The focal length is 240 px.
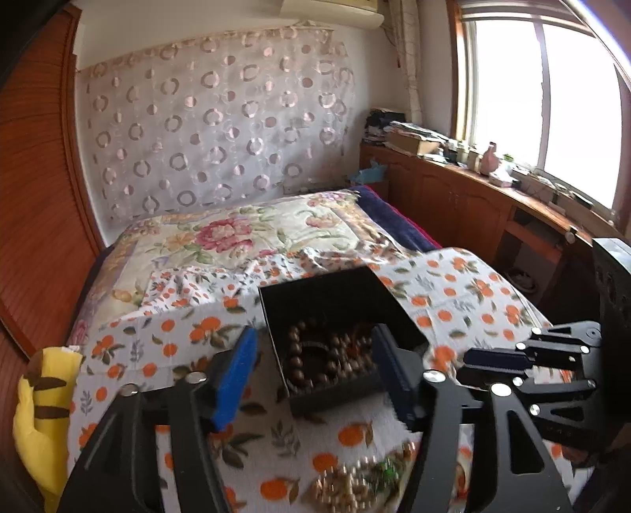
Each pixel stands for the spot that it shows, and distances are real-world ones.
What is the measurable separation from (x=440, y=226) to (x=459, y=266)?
1271 mm

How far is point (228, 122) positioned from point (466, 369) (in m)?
2.01

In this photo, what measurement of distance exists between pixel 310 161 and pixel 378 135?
651mm

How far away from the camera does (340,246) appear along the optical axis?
92.8 cm

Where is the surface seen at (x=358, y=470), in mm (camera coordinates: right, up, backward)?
(35, -162, -143)

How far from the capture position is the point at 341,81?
1623mm

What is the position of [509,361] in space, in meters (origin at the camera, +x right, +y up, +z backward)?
(0.146, -0.070, -0.128)

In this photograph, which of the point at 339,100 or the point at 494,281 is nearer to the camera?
the point at 494,281

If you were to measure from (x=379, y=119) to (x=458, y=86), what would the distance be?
2.548ft

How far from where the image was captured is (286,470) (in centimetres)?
14.7

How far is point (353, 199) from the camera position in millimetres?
1330

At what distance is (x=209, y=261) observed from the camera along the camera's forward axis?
870mm

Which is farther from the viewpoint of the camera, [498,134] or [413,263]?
[498,134]

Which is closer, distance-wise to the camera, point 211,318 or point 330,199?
point 211,318

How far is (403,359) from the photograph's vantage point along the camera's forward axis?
8.7cm

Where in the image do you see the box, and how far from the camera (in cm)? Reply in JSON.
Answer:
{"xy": [339, 294], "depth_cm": 27.9}

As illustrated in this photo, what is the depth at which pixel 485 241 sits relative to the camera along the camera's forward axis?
45.35 inches

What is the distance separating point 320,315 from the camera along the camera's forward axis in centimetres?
28.0
